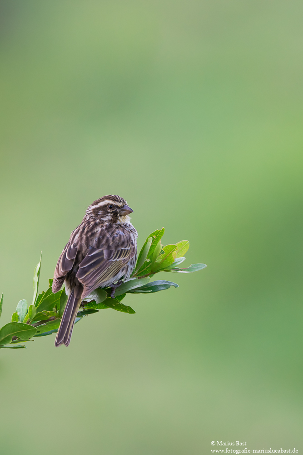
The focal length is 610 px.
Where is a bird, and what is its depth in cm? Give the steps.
Location: (95, 257)
Edges: (56, 346), (122, 198)
Apparent size = √((122 - 56)² + (346 - 198)²) = 162 px
Real size ≈ 11.6 cm
Distance from the camera = focal length · real size / apparent size = 610 · 11.6 / 162 = 43.7 cm
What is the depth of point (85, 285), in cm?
38.2
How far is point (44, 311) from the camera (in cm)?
34.8
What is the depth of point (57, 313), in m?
0.346
